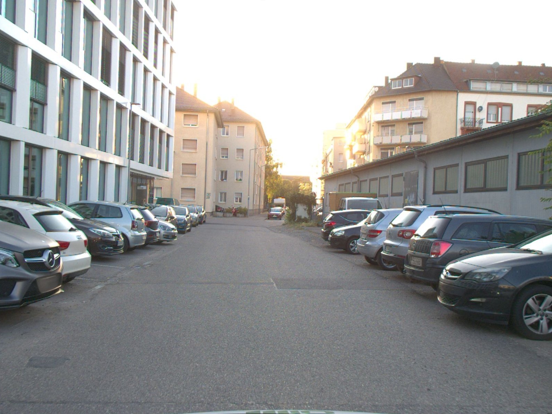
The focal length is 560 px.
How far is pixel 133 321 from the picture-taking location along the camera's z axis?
24.1 ft

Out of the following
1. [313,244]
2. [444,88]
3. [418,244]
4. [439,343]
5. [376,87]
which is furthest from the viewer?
[376,87]

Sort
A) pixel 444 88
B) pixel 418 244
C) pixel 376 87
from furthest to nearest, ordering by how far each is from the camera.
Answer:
pixel 376 87 > pixel 444 88 > pixel 418 244

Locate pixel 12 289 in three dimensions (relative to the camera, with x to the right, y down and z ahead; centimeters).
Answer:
(-309, 93, 648)

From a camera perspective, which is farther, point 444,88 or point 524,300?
point 444,88

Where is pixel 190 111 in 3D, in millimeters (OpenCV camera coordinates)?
(-10072, -10675, 65299)

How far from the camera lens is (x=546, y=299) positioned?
6952mm

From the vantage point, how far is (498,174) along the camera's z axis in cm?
1770

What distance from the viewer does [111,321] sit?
7.34 meters

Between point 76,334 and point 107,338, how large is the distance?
0.47 metres

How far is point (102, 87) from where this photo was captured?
29.1 meters

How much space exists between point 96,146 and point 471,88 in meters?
52.0

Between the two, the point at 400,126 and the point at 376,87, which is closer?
the point at 400,126

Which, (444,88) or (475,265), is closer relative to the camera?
(475,265)

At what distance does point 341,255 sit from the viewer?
723 inches

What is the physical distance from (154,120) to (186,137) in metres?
25.0

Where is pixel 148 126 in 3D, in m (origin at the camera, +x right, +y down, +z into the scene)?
(-9.02, -5.41, 39.20)

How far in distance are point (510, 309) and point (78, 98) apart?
23.4 m

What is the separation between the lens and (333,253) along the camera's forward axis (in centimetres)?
1879

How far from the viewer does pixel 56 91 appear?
23400 mm

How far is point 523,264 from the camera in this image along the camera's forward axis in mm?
6981

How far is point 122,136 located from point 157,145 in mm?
7969

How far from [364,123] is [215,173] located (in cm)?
2248
